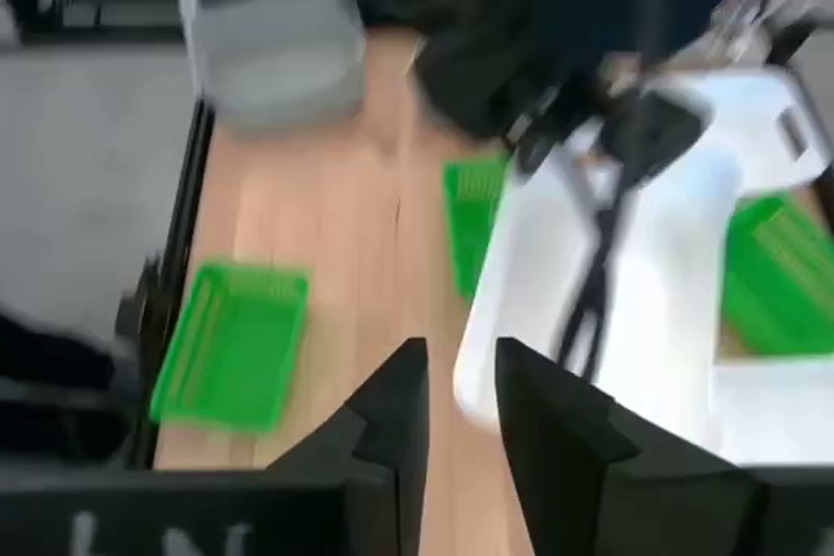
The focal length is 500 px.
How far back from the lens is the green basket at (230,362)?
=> Approximately 51.8 centimeters.
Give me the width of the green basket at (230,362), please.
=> Around 11.7 centimeters, I'd say.
